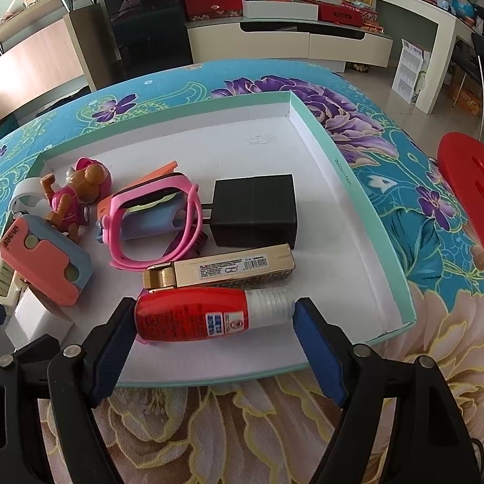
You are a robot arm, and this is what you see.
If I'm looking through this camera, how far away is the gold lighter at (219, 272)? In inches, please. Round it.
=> 5 inches
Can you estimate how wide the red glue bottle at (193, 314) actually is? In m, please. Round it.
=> 0.02 meters
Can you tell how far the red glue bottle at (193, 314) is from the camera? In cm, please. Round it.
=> 10 centimeters
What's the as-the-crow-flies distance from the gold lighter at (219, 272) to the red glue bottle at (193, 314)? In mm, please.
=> 30 millimeters
